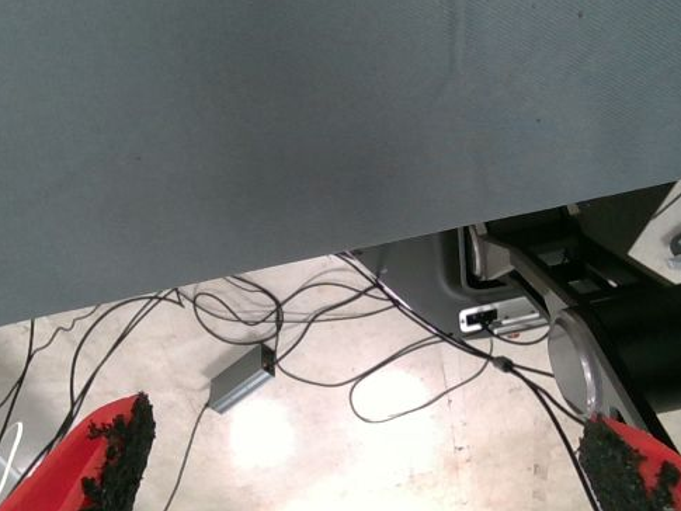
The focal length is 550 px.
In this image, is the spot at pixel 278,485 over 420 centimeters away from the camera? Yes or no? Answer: No.
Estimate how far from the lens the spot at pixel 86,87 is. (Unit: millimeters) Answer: 195
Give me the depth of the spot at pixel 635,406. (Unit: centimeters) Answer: 45.4
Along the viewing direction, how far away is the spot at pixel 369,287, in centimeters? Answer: 137.5
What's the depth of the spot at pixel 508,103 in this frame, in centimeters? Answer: 21.8
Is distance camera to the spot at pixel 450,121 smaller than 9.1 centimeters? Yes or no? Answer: No.
